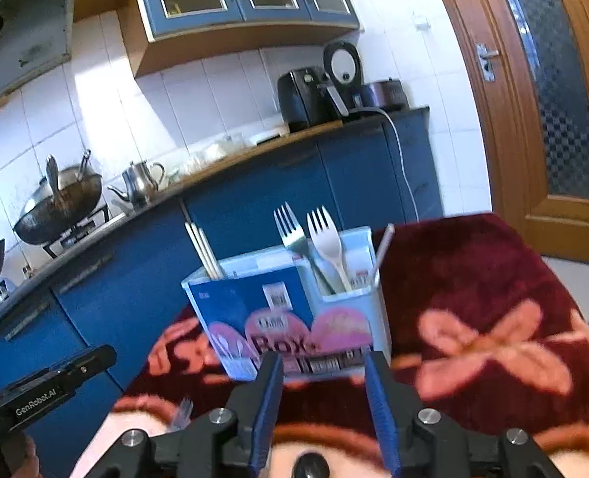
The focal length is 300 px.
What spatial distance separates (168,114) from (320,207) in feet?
2.49

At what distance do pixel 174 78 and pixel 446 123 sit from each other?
1.26 m

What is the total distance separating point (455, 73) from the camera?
3.639 feet

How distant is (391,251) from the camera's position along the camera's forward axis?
0.45m

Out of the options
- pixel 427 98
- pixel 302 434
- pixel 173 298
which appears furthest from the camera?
pixel 427 98

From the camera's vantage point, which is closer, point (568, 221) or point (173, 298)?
point (173, 298)

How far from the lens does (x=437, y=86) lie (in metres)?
1.21

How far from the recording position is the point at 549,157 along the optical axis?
3.051ft

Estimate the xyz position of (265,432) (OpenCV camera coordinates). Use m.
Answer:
(-0.009, 0.055, 0.073)

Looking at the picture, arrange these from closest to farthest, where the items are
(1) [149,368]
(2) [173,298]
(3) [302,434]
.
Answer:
(3) [302,434], (1) [149,368], (2) [173,298]

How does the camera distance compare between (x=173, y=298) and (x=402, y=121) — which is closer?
(x=173, y=298)

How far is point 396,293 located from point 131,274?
1.887 feet

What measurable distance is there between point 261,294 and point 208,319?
0.247 ft

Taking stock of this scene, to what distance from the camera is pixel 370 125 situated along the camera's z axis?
3.528ft

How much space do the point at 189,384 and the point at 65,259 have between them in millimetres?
444

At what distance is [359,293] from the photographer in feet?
0.77

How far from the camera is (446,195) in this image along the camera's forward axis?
1.46 metres

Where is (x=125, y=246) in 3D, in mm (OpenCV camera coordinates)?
(-388, 4, 612)

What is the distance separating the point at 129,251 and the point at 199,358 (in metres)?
0.37

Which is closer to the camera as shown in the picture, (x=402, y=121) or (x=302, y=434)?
(x=302, y=434)

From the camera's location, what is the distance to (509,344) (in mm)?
225

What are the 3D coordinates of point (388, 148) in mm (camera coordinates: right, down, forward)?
(375, -384, 1161)

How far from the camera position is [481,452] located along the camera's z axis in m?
0.05
